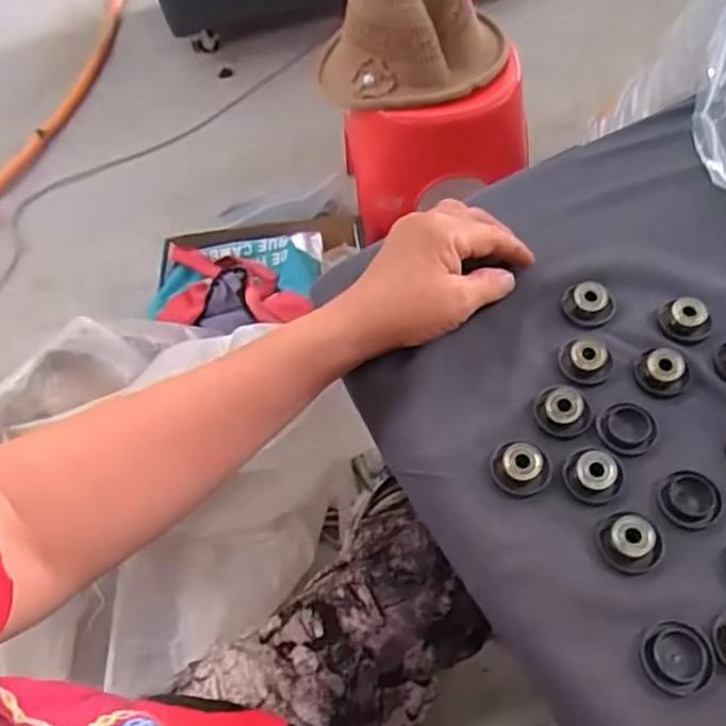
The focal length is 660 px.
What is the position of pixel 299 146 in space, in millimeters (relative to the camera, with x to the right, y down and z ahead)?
(-124, -440, 1398)

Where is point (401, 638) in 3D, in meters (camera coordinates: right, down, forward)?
(0.025, 0.176, 0.416)

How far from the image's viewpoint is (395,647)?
41.5cm

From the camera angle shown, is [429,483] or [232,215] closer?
[429,483]

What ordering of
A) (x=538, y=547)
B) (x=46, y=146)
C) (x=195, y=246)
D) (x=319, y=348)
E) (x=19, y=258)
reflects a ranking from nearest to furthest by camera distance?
1. (x=538, y=547)
2. (x=319, y=348)
3. (x=195, y=246)
4. (x=19, y=258)
5. (x=46, y=146)

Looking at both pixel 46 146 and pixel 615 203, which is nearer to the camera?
pixel 615 203

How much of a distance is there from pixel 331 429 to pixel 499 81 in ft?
2.131

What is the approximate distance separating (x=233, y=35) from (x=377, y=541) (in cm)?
144.7

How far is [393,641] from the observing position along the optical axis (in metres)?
0.414

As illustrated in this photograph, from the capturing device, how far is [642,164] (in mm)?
508

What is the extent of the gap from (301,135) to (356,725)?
3.924ft

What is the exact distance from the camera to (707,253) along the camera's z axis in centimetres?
43.5

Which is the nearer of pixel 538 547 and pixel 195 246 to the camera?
pixel 538 547

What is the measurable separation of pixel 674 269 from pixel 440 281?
0.587 feet

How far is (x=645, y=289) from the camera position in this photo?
43.7 centimetres

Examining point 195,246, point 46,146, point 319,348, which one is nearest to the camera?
point 319,348

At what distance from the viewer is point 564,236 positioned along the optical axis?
1.537 feet

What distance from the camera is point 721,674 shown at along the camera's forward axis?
0.960ft

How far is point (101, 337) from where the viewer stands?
2.247 feet

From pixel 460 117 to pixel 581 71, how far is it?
0.664 metres

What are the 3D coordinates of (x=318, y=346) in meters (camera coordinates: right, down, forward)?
(-0.024, -0.009, 0.378)

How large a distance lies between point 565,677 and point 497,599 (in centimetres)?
4.9

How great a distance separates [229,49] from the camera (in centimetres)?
162.8
